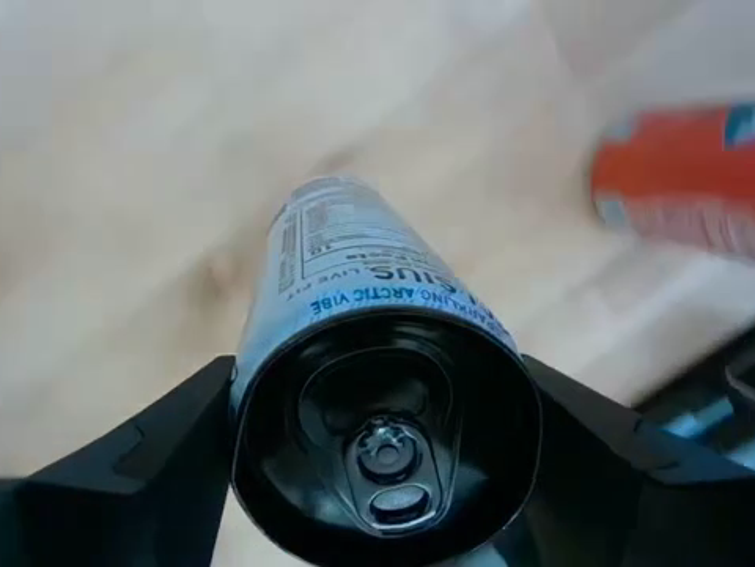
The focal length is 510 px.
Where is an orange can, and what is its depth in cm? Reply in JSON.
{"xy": [700, 167], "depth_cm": 20.0}
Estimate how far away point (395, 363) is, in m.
0.083
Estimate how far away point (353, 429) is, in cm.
8.4
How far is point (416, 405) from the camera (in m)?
0.083
